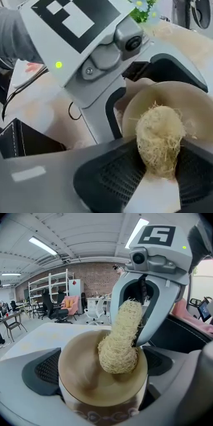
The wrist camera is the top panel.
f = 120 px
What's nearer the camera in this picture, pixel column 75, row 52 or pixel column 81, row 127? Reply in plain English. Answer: Pixel column 75, row 52 is in front.
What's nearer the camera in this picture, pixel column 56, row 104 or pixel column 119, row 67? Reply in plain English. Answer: Pixel column 119, row 67 is in front.
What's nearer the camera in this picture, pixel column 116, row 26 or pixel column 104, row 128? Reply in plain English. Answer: Pixel column 116, row 26 is in front.
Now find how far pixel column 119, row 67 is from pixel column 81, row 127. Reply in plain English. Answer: Looks like 136 millimetres.
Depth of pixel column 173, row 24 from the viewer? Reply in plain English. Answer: Somewhere near 315 millimetres.
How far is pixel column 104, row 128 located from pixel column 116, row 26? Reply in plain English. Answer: Close to 97 millimetres.
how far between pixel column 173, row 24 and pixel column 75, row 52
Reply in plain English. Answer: It's about 405 millimetres.
